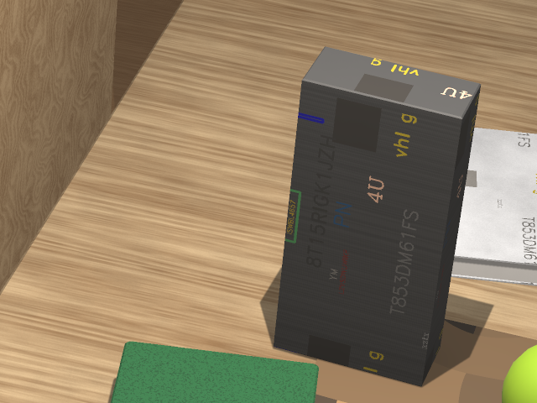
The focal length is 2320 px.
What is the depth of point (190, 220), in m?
1.393
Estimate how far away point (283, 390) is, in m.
1.216
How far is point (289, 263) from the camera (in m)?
1.259
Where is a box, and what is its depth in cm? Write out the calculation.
Position in the image: (373, 213)
Opposite edges: (288, 203), (457, 229)
Size in pixels = √((457 − 288)² + (229 − 203)²) = 171 px
Actual size ≈ 9.2 cm
Distance = focal length × actual size ÷ size in pixels = 2320 × 9.2 ÷ 171 = 124.8 cm
